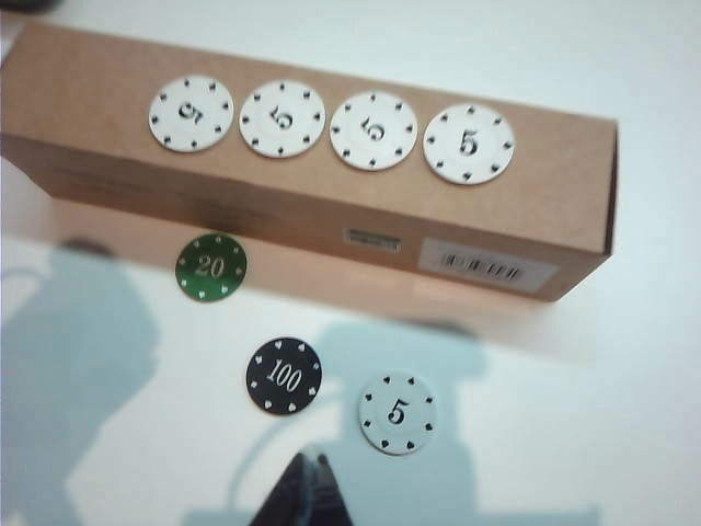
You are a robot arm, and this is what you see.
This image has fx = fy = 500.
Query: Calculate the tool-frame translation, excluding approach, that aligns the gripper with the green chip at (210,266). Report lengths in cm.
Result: In gripper coordinates, pointing the fingers straight at the green chip at (210,266) calls for a shift of 7.5 cm left and 6.4 cm down.
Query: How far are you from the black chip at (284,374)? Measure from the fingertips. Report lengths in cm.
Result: 16.2 cm, roughly.
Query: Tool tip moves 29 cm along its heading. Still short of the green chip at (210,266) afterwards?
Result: No
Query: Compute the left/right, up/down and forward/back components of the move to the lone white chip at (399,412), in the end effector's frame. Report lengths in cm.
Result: You'd move 2.8 cm right, 11.0 cm down and 10.9 cm forward.
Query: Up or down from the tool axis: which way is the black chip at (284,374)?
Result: To aim directly at the black chip at (284,374), the end effector must shift, in its own frame, down.
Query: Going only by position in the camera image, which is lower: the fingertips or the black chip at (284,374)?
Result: In the camera image, the fingertips appear lower than the black chip at (284,374).
